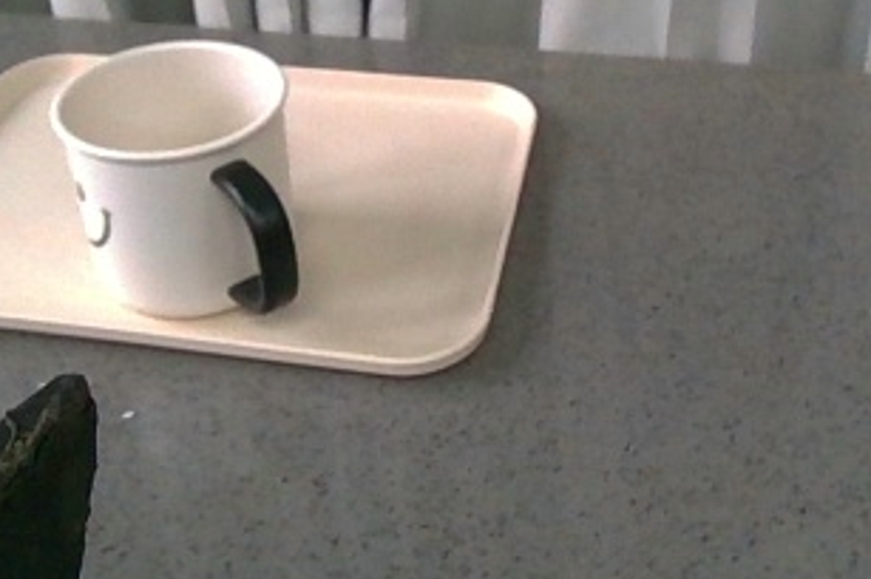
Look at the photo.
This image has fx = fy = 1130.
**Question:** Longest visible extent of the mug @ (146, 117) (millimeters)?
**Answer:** 122 millimeters or so.

